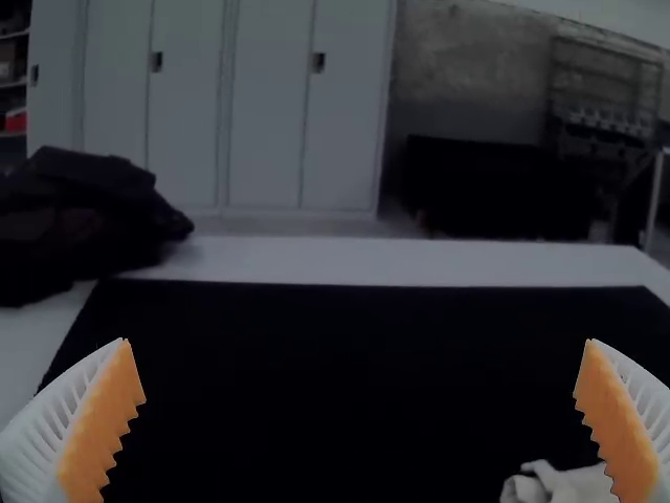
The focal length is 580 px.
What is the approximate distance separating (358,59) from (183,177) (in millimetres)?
1289

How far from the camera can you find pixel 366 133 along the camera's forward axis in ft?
11.246

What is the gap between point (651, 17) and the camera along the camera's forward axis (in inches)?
147.63

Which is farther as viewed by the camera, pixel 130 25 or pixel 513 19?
pixel 513 19

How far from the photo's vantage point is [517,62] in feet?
12.605

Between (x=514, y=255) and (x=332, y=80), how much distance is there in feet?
8.059

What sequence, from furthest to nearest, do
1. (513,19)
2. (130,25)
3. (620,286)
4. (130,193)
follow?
(513,19) → (130,25) → (620,286) → (130,193)

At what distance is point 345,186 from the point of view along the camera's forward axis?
11.555ft

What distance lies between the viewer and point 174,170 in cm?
336.9

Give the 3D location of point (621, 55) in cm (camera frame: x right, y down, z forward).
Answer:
(202.2, -163.1, 385.6)

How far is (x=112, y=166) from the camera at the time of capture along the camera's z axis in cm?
93.7

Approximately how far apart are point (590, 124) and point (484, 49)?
972mm

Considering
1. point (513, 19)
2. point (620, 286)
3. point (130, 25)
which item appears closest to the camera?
point (620, 286)

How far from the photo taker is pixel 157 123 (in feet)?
10.672

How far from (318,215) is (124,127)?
1.381 m

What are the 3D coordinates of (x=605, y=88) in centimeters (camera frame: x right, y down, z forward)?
(187.3, -134.9, 394.9)

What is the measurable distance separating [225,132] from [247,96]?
254 mm

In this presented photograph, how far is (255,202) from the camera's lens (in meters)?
3.492

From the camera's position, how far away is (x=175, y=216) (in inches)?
37.05

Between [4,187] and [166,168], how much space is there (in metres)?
2.663

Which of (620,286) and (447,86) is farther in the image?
(447,86)

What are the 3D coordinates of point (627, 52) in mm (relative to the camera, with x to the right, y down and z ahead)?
(2085, -1659, 3851)

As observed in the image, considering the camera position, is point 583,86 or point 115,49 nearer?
point 115,49
